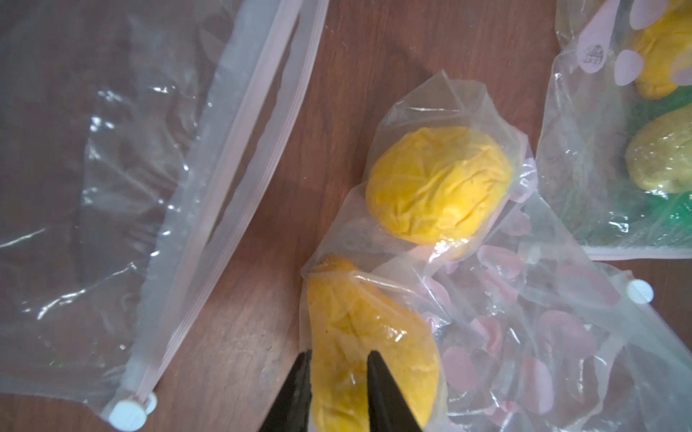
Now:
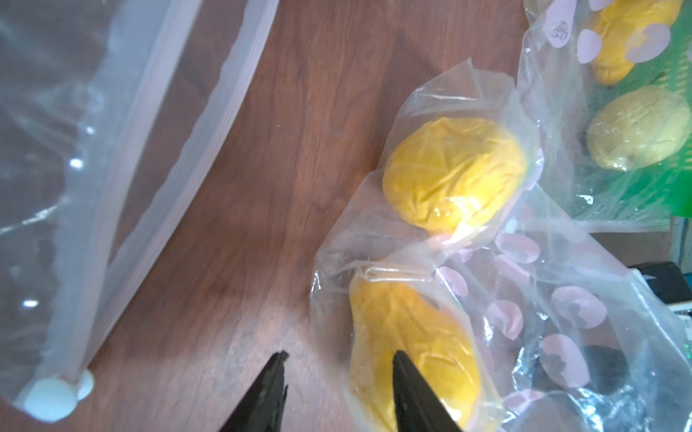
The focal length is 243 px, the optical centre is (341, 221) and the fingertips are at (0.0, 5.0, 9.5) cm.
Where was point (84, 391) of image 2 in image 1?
[150, 408]
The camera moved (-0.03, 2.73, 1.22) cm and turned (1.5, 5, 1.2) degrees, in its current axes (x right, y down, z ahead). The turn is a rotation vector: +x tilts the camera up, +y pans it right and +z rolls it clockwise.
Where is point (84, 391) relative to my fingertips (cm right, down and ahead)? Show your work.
Same point in image 1: (150, 408)
Lens distortion: small, but non-square pixels can throw off triangulation
Depth by eye: about 9.2 cm
Right of the camera: about -9.8 cm
Down from the camera: about 6.0 cm
Offset = (right, down, depth) - fingertips = (-9.8, 6.0, 9.2) - (0.0, 5.0, 9.5) = (-9.8, 1.0, -0.3) cm
Between the fingers? no
